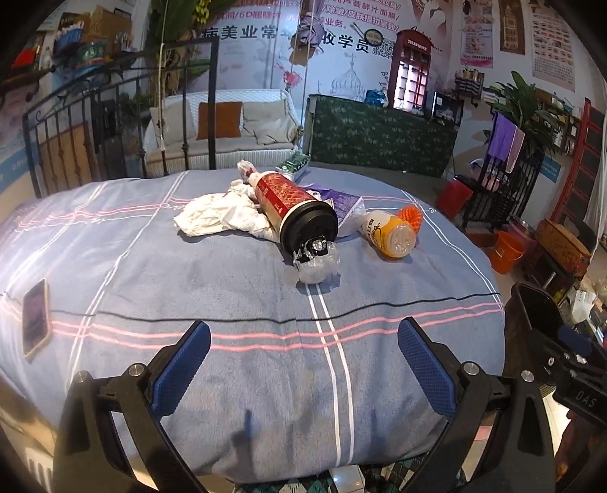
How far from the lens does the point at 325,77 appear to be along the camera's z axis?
81.28 inches

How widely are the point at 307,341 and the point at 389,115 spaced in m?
2.607

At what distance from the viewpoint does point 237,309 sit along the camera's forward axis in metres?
0.247

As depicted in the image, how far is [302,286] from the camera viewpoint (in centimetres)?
29.1

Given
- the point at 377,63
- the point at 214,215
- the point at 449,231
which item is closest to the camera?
the point at 214,215

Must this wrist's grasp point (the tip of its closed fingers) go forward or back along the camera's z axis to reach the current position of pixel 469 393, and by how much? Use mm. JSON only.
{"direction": "back", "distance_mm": 81}

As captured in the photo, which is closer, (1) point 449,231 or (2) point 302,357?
(2) point 302,357

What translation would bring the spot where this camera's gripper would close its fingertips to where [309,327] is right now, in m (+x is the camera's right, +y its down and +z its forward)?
(0.005, 0.041, 0.107)

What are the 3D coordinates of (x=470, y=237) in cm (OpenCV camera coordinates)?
(132.7, -14.2, 152.7)

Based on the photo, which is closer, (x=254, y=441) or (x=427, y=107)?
(x=254, y=441)

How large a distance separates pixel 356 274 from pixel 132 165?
185.2 cm

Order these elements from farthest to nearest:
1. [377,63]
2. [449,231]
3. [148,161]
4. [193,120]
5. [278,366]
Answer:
[377,63], [193,120], [148,161], [449,231], [278,366]

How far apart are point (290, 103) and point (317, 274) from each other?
5.857 feet

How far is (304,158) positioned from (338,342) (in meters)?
0.493

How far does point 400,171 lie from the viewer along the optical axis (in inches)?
97.53

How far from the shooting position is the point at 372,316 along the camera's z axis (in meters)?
0.249

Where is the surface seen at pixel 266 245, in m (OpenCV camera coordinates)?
(-0.059, -0.015, 0.351)

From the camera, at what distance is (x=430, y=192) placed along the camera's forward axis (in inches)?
82.11

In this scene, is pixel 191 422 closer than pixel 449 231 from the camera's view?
Yes

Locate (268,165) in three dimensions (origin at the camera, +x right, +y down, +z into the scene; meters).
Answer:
(-0.237, -0.584, 1.420)

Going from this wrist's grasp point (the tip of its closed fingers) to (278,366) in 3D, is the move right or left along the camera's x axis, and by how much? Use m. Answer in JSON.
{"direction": "left", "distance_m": 0.024}

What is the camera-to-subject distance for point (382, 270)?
0.322m

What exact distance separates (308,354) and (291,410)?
59 mm

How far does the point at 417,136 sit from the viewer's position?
223.2cm

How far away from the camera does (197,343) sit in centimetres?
9.2

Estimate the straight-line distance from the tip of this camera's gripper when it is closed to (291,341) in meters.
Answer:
0.104

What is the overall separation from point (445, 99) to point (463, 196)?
65.87 inches
